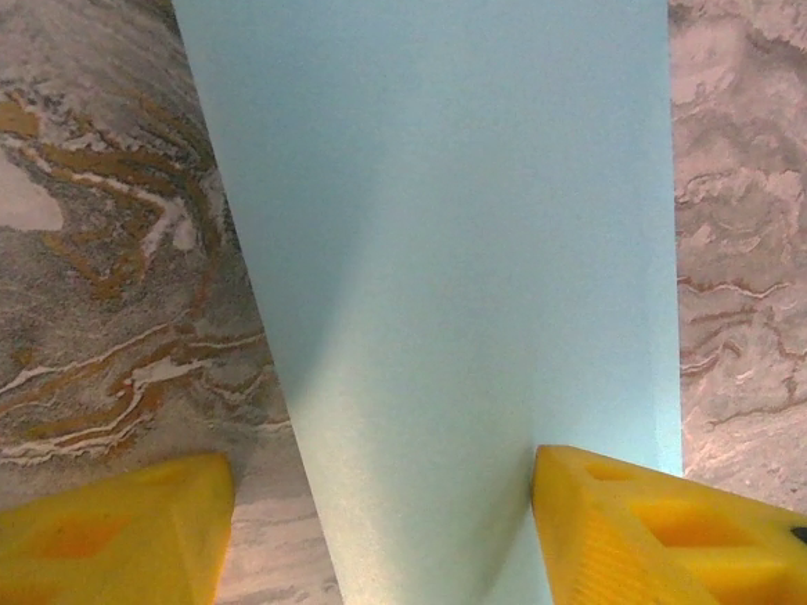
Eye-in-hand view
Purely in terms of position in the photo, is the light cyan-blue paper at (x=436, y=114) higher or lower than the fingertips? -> higher
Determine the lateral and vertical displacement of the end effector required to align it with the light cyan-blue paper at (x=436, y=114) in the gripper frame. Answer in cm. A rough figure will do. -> 1 right, then 6 up
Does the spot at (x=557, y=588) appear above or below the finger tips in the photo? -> below
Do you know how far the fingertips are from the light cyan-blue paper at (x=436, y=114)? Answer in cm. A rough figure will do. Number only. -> 6
